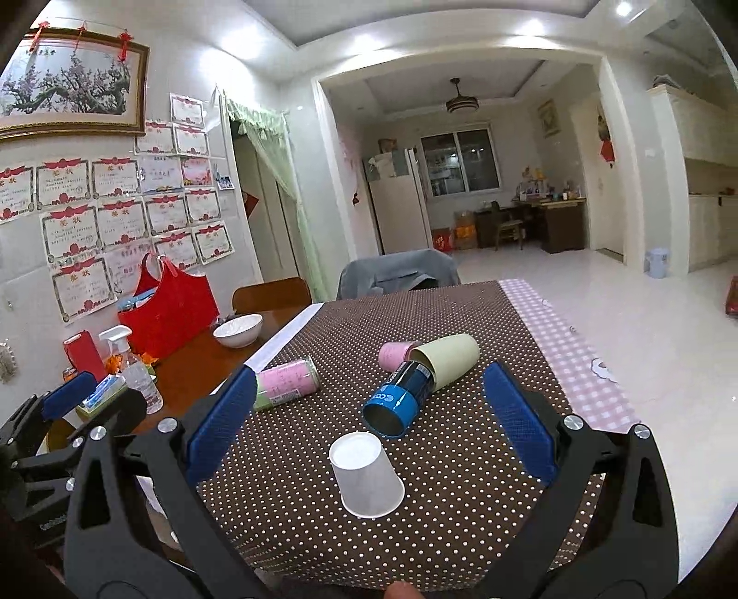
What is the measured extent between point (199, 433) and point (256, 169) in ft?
9.00

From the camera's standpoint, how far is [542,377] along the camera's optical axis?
37.0 cm

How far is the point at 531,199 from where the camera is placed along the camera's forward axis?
13.295 feet

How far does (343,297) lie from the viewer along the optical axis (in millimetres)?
1221

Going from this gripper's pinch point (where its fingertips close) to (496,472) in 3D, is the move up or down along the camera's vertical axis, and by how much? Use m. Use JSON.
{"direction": "down", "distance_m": 0.176}

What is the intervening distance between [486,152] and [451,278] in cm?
446.3

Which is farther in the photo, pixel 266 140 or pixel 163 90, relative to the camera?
pixel 266 140

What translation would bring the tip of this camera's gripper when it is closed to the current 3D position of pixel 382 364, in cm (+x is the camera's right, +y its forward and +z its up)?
(2.1, 36.6, -10.5)

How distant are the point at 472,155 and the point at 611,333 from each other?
13.560 feet

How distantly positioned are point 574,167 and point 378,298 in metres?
4.01

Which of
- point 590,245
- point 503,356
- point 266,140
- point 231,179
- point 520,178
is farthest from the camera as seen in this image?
point 520,178

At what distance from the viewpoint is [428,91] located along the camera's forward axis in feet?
11.46

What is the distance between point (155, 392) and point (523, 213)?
5022 mm

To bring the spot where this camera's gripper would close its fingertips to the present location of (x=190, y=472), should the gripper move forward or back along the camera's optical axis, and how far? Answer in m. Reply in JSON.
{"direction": "back", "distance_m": 0.071}

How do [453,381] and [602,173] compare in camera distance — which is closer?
[453,381]

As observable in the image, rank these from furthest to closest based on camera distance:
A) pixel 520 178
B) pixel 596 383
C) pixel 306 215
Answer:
pixel 520 178, pixel 306 215, pixel 596 383

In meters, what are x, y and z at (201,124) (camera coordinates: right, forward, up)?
(-1.005, 1.285, 0.961)

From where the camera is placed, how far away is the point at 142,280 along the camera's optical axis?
0.90 m

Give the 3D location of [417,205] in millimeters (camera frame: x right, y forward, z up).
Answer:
(673, 3850, 1110)

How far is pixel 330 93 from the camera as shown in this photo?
270.7cm

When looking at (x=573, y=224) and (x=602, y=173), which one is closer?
(x=602, y=173)

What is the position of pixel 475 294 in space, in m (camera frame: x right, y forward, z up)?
(0.305, 0.784, -0.028)

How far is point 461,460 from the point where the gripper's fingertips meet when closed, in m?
0.25

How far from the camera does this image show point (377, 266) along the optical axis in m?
1.20

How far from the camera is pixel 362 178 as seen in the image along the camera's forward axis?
12.211 ft

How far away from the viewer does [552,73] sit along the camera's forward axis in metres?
2.39

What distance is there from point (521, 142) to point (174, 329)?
5508mm
